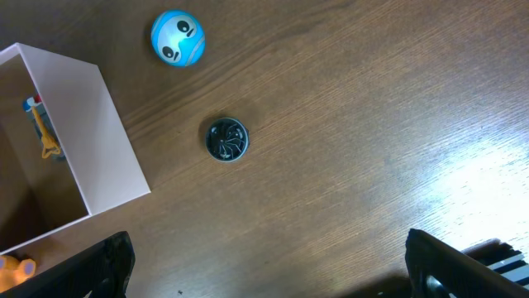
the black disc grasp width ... 53 mm
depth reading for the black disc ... 317 mm
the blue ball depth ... 283 mm
